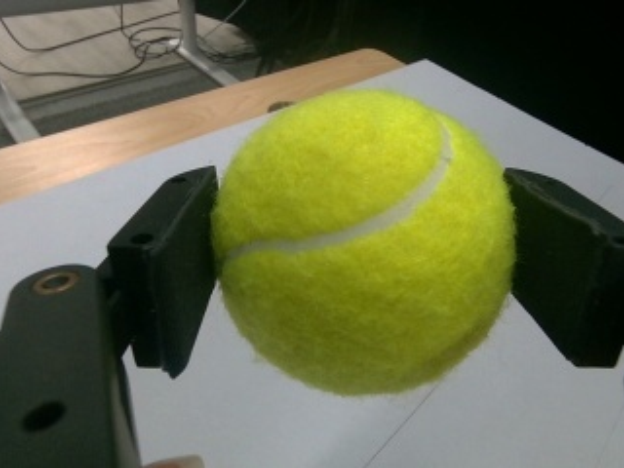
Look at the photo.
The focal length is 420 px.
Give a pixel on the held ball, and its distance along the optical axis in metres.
(361,238), 0.077 m
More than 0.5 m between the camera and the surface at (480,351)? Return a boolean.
false
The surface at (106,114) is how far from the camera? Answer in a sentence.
The surface at (106,114) sits about 1.611 m away.
